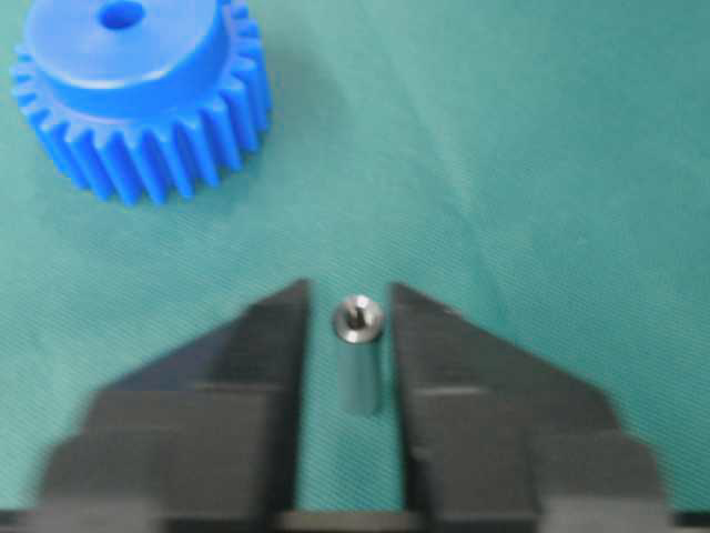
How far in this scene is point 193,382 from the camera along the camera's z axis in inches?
3.81

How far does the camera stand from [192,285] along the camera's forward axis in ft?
0.722

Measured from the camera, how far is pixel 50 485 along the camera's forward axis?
0.259 ft

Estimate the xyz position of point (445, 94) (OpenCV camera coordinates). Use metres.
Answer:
(0.033, -0.064, 0.254)

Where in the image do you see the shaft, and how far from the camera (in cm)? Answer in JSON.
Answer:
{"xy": [357, 352], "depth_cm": 15.9}

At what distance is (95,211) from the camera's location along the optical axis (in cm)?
23.5

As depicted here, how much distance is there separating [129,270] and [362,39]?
123 millimetres

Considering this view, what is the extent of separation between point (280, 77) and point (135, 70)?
0.068 meters

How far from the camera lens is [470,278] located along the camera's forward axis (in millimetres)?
217

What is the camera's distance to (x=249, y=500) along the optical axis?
0.271 ft

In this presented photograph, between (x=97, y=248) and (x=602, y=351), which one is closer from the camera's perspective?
(x=602, y=351)

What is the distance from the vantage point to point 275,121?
0.251 metres

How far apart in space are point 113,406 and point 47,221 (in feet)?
0.538

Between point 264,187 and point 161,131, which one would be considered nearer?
point 161,131

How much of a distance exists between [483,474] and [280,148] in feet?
0.587

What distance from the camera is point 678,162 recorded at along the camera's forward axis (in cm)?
23.6

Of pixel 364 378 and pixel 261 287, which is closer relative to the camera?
pixel 364 378

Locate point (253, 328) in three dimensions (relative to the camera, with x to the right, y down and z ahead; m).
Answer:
(-0.016, 0.008, 0.118)
